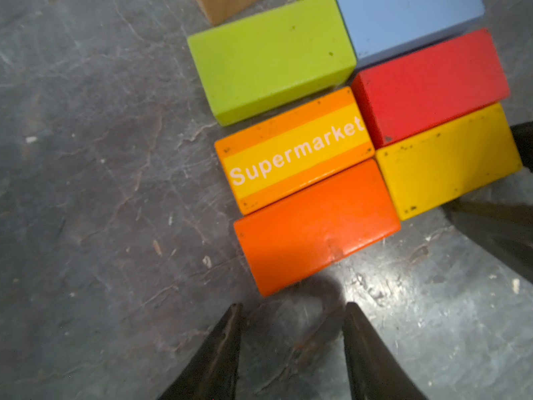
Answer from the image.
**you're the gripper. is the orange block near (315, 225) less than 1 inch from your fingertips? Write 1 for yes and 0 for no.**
0

